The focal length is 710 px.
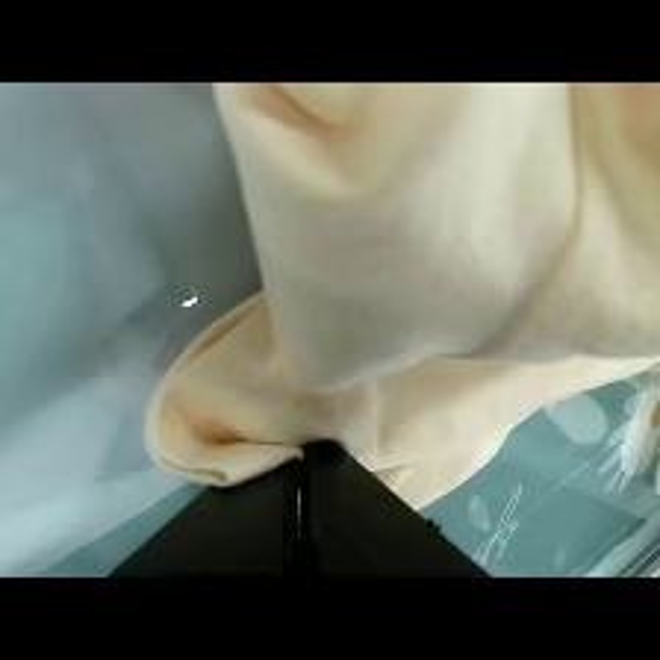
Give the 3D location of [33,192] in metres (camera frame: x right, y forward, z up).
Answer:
(-0.041, 0.105, 0.022)

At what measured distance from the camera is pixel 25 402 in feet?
0.40

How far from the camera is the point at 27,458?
5.00 inches

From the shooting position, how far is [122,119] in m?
0.11

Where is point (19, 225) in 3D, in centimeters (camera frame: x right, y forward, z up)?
(-4.3, 10.6, 1.7)

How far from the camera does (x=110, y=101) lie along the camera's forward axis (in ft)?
0.34

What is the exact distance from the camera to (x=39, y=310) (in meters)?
0.11

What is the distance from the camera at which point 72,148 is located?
10.5cm

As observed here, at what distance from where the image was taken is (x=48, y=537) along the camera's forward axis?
13.9cm

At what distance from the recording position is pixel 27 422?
0.12m

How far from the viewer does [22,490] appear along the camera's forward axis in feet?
0.43

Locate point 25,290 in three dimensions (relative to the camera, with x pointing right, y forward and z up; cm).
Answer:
(-4.5, 11.2, 0.8)
